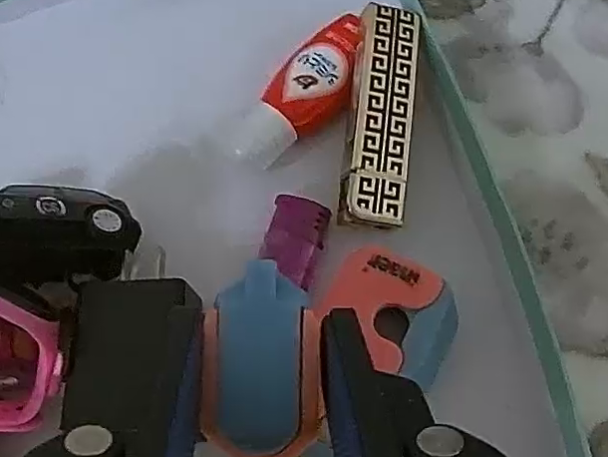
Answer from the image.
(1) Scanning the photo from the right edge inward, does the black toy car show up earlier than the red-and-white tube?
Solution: no
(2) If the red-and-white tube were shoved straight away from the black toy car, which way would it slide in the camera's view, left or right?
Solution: right
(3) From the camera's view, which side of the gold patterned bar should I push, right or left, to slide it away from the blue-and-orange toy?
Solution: left
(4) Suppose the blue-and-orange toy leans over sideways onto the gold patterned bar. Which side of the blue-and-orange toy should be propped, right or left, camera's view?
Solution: right
